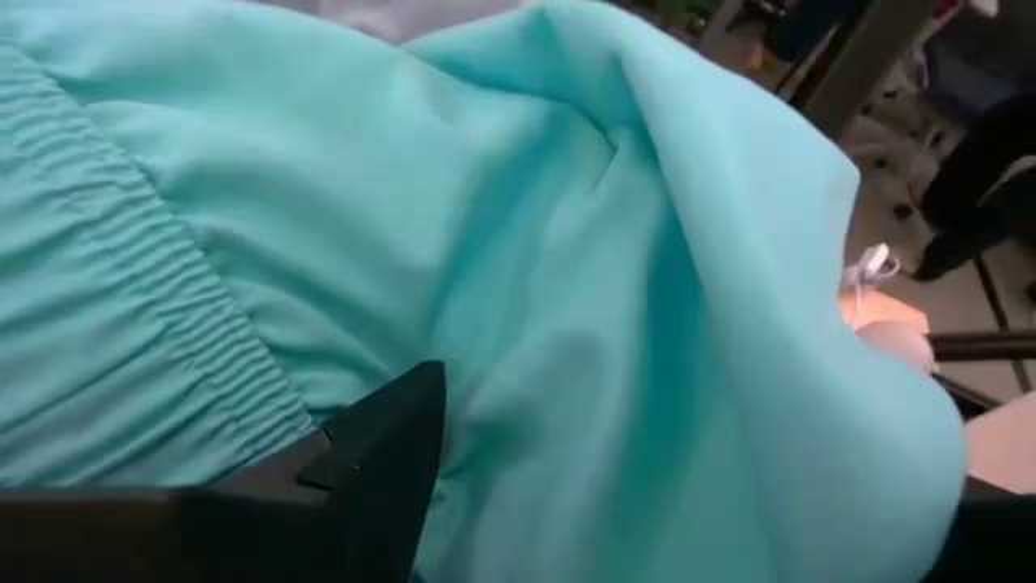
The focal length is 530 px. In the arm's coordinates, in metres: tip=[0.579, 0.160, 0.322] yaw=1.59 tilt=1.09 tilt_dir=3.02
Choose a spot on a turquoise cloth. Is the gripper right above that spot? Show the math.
Turquoise cloth: pixel (314, 208)
Where the gripper would land: (570, 390)
Error right in the image ≈ -0.062 m
Error up in the image ≈ 0.041 m
Image right, in the arm's axes = (cos(yaw), sin(yaw)) = (cos(1.59), sin(1.59)) = (-0.019, 1.000)
Image up, in the arm's axes = (-sin(yaw), cos(yaw)) = (-1.000, -0.019)
Move = error right * image right + error up * image up = -0.062 * (-0.019, 1.000) + 0.041 * (-1.000, -0.019) = (-0.040, -0.063) m
Target = tip + move = (0.579, 0.160) + (-0.040, -0.063) = (0.539, 0.097) m
Length of the move = sqrt((-0.040)^2 + (-0.063)^2) = 0.075 m
Lined up (within 0.02 m)? 0.075 >= 0.02, so no
